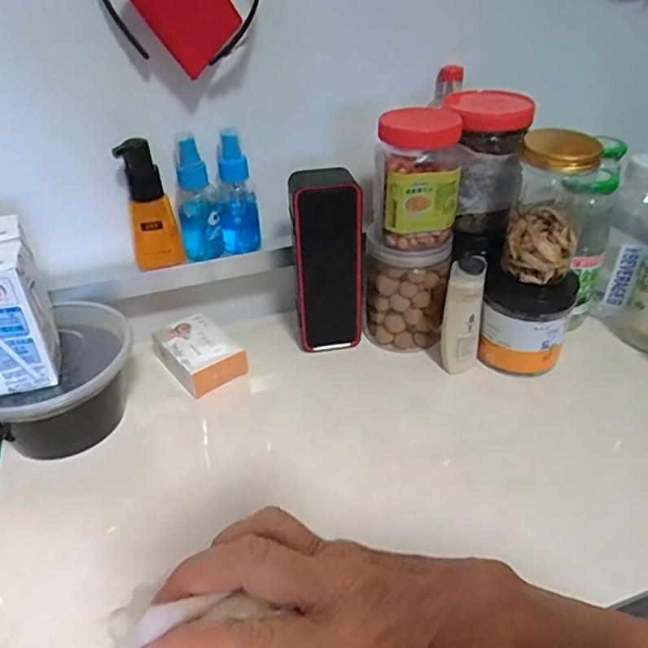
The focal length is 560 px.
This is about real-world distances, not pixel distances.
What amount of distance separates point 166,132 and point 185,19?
3.81 inches

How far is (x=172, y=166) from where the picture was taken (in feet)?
1.668

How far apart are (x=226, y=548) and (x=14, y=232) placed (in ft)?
1.003

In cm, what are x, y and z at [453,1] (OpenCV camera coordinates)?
(18.4, -46.0, 79.3)

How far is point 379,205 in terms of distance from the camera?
0.509 metres

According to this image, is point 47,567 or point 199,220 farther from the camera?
point 199,220

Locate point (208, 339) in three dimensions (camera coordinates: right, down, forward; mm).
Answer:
(-113, 15, 544)

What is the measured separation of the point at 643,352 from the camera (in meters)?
0.567

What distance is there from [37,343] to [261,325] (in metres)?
0.247

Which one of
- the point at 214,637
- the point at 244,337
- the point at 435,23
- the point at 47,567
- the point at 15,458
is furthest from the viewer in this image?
the point at 435,23

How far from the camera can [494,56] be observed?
0.802 meters

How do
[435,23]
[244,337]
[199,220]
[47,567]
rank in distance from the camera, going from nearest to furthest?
[47,567] < [199,220] < [244,337] < [435,23]

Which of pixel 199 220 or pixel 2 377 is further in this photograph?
pixel 199 220

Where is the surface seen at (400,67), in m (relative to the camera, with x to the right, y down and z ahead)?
(0.128, -0.431, 0.934)

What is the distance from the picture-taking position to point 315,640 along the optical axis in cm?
21.2

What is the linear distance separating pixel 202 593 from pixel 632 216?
1.833 ft

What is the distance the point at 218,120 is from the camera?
0.512 metres

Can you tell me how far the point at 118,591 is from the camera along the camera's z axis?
1.225 ft

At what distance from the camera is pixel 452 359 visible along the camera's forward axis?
0.537 meters

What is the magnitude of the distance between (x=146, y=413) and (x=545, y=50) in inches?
24.32

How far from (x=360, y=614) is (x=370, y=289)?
0.367 m

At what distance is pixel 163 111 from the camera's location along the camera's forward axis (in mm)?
489

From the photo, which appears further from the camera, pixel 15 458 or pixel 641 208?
pixel 641 208
